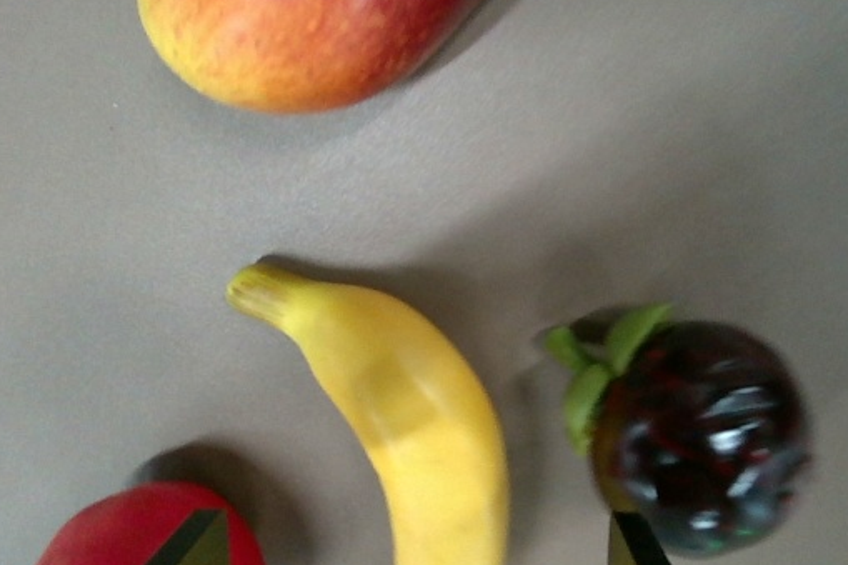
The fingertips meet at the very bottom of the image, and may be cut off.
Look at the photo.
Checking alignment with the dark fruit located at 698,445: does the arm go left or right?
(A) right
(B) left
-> A
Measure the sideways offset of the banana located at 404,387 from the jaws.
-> 0.5 centimetres left.
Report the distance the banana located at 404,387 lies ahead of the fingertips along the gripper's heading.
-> 1.8 centimetres.
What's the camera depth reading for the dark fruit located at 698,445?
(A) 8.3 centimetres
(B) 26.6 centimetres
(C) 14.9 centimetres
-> C
